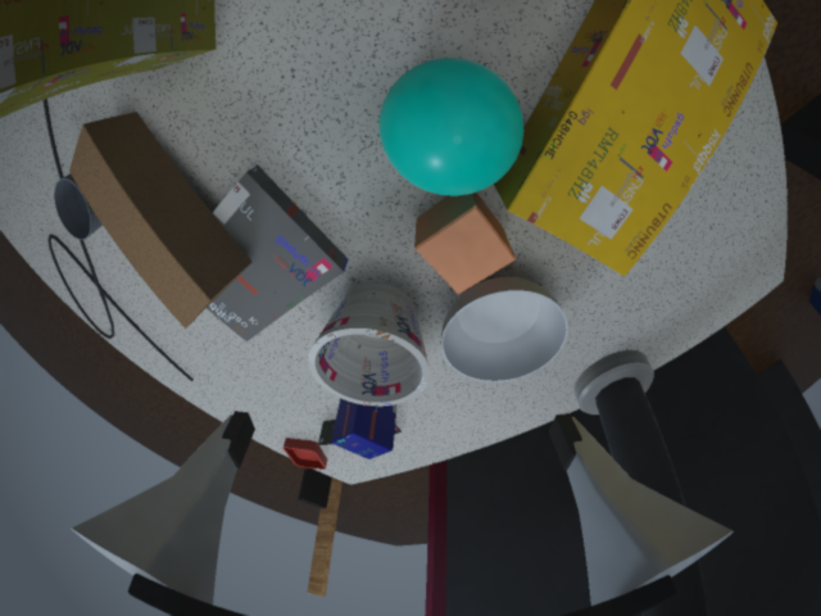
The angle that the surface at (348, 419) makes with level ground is 89 degrees.
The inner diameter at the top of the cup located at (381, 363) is 71 millimetres.
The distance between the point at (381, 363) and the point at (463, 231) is 132 millimetres.
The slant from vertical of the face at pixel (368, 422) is 0 degrees.
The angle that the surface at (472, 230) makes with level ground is 0 degrees.
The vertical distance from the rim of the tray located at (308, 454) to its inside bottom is 13 millimetres.
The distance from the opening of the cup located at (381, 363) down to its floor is 56 millimetres.
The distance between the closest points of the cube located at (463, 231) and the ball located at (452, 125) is 7 millimetres.
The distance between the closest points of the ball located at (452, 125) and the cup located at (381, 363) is 81 millimetres.
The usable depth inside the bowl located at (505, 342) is 30 millimetres.
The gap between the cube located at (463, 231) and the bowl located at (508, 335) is 11 millimetres.
